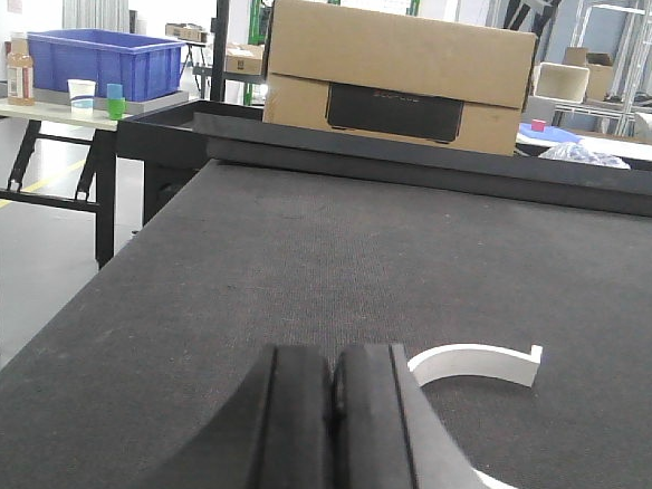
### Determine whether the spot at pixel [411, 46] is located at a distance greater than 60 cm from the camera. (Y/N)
Y

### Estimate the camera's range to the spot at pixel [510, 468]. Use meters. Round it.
0.35 m

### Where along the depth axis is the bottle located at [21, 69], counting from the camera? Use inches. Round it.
54 in

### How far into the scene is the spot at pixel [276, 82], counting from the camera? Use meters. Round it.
0.95 m

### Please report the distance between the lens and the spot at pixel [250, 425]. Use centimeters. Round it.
9 cm

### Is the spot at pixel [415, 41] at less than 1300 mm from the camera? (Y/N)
Y

